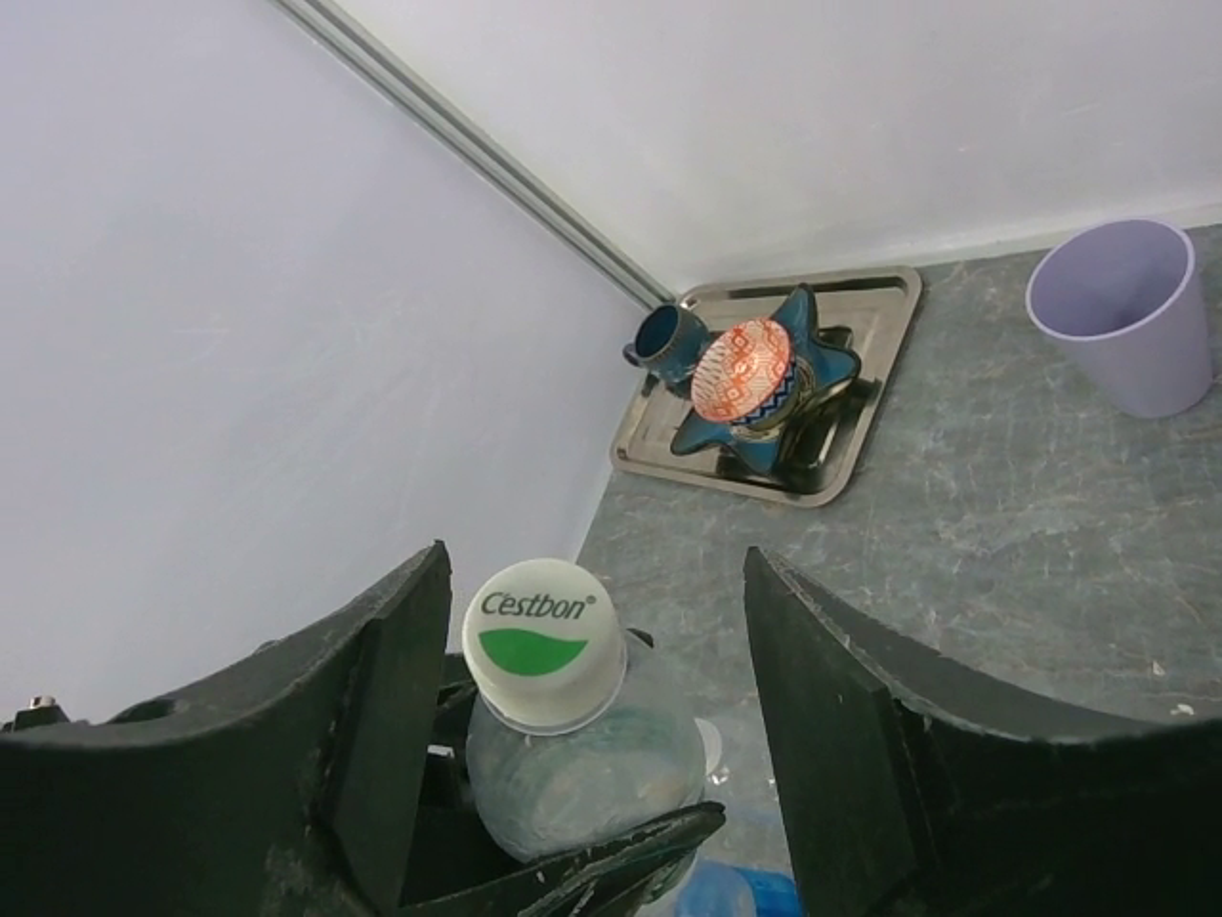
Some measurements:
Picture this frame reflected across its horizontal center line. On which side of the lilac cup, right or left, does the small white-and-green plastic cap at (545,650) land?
left
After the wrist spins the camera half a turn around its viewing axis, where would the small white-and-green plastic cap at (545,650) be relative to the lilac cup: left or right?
right
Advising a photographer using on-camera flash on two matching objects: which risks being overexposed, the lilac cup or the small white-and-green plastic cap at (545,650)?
the small white-and-green plastic cap
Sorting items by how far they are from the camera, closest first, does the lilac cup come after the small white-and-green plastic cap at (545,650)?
yes
